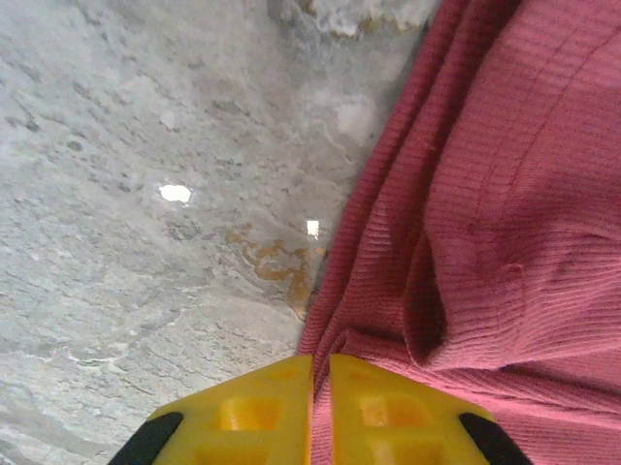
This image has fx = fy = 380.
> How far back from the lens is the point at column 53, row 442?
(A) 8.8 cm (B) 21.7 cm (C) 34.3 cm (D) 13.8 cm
(D) 13.8 cm
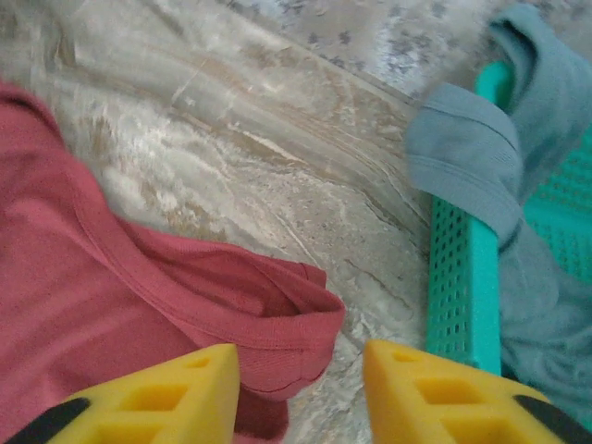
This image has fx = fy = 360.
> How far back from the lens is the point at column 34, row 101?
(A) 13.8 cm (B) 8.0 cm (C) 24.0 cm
(C) 24.0 cm
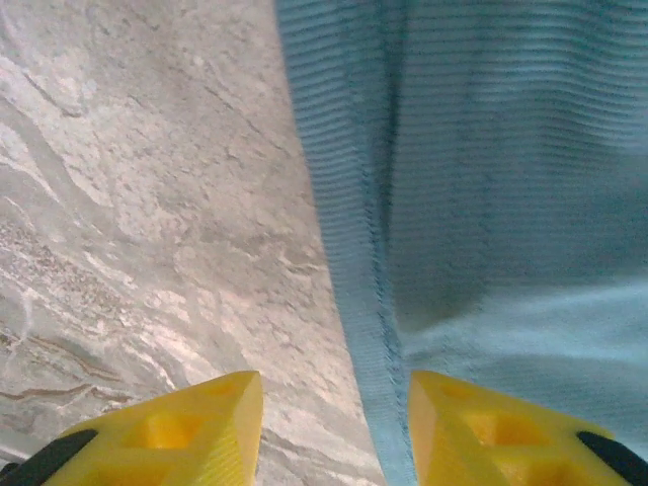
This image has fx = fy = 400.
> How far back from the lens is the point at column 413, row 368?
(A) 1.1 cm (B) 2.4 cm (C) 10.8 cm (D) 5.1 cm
(C) 10.8 cm
